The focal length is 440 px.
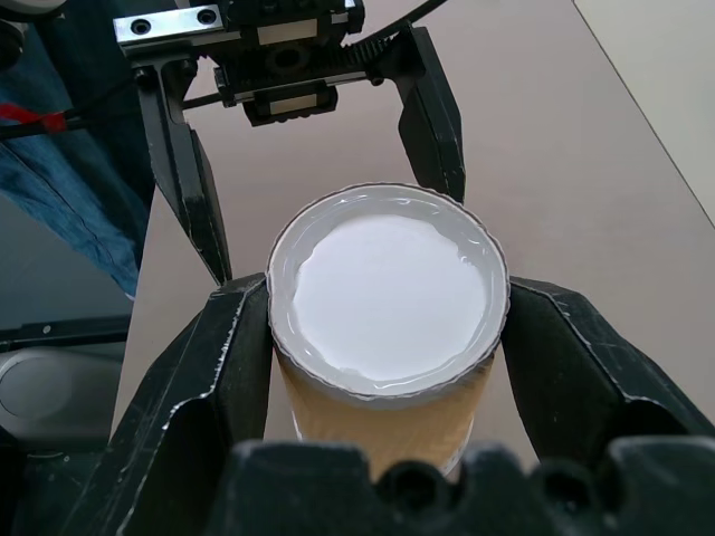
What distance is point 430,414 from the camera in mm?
88

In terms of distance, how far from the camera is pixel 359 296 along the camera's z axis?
3.82 inches

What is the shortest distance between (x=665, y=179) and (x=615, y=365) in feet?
1.099

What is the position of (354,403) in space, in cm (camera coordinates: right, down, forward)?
(0.1, 2.6, 8.5)

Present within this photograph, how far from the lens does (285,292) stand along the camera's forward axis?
0.316ft

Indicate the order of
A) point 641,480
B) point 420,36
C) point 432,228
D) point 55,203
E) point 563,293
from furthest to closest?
point 55,203 > point 420,36 > point 432,228 > point 563,293 > point 641,480

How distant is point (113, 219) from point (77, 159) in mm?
136

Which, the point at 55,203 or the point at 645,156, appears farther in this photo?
the point at 55,203

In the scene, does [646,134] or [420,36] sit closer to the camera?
[420,36]

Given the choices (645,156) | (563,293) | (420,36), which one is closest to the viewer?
(563,293)

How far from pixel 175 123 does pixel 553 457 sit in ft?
0.435

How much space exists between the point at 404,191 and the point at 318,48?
0.088 m

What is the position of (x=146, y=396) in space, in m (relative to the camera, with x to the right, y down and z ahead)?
(-0.029, 0.018, 0.062)

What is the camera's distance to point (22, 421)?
1.262ft

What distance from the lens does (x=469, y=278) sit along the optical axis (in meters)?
0.096

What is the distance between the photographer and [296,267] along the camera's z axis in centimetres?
10.0

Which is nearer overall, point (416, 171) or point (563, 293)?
point (563, 293)

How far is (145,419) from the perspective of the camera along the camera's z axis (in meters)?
0.059

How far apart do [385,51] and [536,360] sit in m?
0.133

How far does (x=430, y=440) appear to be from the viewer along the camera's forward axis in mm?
96

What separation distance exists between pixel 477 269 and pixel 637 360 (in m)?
0.038

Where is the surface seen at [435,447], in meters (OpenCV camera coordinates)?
(0.019, 0.040, 0.099)

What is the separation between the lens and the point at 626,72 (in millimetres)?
387
